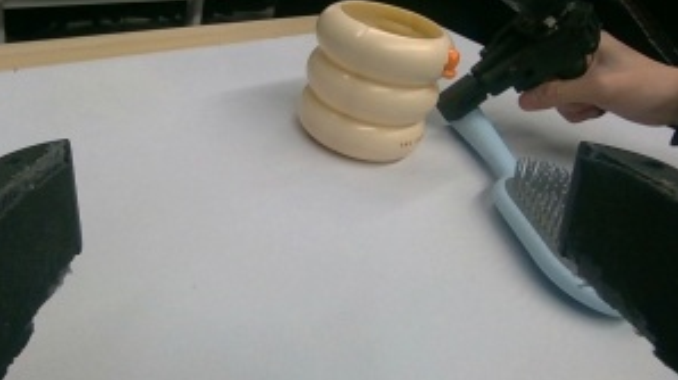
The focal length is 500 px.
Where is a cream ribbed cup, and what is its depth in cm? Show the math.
Position in the image: (381, 60)
Edges: (309, 65), (435, 97)
Span in pixels = sqrt((435 - 309)^2 + (97 - 65)^2) = 130 px
Actual span ≈ 9.4 cm
Distance = focal length * actual span / span in pixels = 500 * 9.4 / 130 = 36.2 cm
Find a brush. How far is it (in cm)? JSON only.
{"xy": [531, 178], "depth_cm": 36.1}
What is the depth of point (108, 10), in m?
2.076
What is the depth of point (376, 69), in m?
0.333
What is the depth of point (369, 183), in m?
0.355
